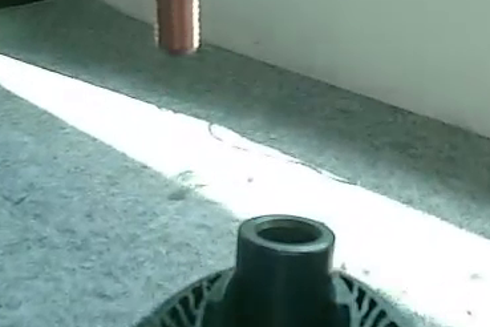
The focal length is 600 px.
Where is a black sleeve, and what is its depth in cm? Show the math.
Location: (280, 311)
Edges: (221, 314), (342, 319)
Size in the image = √((342 − 221)² + (319 − 314)²) = 121 px
Physical size ≈ 2.3 cm
Depth = focal length × physical size ÷ size in the image = 600 × 2.3 ÷ 121 = 11.4 cm
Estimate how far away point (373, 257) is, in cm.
34.6
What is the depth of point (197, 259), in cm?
33.3
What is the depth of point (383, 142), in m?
0.466
